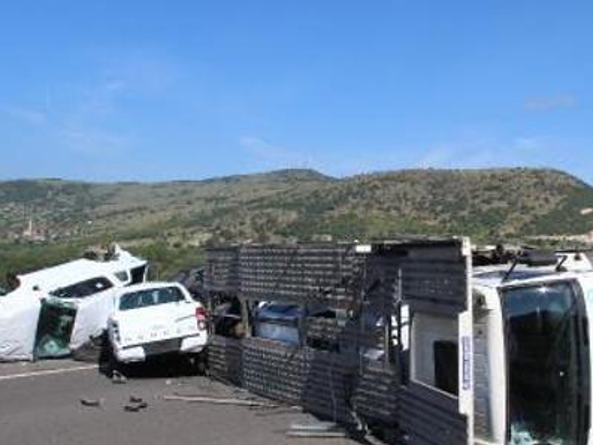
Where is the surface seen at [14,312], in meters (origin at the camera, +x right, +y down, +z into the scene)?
(-5.22, 1.67, 20.27)

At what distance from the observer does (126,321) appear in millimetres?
17671

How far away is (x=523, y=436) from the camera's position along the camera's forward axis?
962 cm

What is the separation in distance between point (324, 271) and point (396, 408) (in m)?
2.63

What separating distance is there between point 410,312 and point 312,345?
3069mm

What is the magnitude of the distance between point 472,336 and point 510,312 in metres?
0.46

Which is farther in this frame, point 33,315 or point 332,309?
point 33,315

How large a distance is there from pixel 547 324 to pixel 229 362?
26.6 ft

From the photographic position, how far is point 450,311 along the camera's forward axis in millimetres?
9708

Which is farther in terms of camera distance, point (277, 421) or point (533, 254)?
point (277, 421)

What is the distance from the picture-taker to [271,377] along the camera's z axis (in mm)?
14894

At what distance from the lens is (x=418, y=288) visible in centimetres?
1063

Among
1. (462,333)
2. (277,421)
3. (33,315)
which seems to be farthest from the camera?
(33,315)

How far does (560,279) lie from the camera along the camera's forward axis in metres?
9.62

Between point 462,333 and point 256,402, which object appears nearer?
point 462,333

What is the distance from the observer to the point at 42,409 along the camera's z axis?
1388 cm

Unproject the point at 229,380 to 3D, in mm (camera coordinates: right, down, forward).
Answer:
(-1037, 2449, 16799)

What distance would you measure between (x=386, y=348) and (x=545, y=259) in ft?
7.22

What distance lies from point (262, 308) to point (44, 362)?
615cm

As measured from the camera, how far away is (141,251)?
5743 centimetres

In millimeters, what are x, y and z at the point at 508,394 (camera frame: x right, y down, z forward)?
(1905, 1551, 9540)

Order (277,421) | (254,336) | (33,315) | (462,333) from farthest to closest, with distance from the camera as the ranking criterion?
(33,315) → (254,336) → (277,421) → (462,333)

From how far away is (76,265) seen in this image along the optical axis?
22.2 meters
